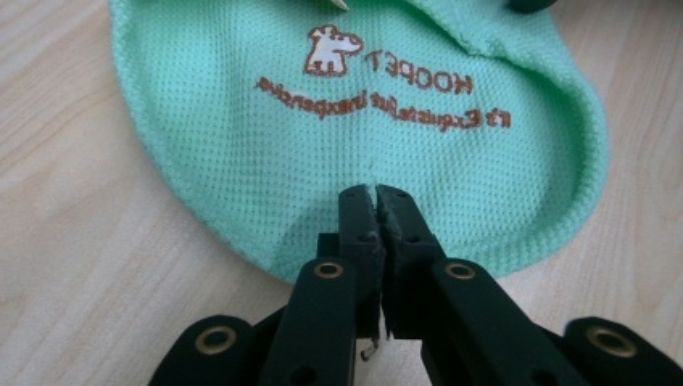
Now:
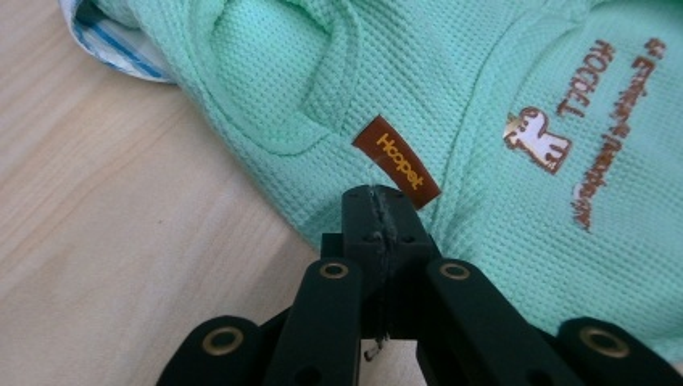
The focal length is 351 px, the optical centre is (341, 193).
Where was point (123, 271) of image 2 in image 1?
[107, 188]
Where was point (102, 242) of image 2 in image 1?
[87, 161]
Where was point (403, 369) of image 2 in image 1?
hidden
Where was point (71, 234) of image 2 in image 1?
[56, 152]
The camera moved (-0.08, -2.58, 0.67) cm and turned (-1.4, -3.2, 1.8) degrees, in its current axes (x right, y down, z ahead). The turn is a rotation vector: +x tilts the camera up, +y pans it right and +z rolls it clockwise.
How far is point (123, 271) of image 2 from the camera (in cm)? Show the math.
Match in image 1: (107, 188)
Lens distortion: small
With the camera's turn undone = (107, 188) rotated by (1.4, 3.2, -1.8) degrees = (134, 187)
Parallax in y = 187 - 271 = -84 px
Pixels from centre = 187 - 193 = -6 px
Depth = (focal length * move down - pixels from centre * move ahead) / parallax = (351 * (-2.58) - (-6) * 0.67) / (-84) = (-905.58 - (-4.02)) / (-84) = -901.56 / (-84) = 10.7 cm
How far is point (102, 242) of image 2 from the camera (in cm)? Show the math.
Match in image 1: (87, 161)
Lens distortion: small
With the camera's turn undone = (87, 161) rotated by (1.4, 3.2, -1.8) degrees = (114, 161)
Parallax in y = 161 - 242 = -81 px
Pixels from centre = 161 - 193 = -32 px
Depth = (focal length * move down - pixels from centre * move ahead) / parallax = (351 * (-2.58) - (-32) * 0.67) / (-81) = (-905.58 - (-21.44)) / (-81) = -884.14 / (-81) = 10.9 cm
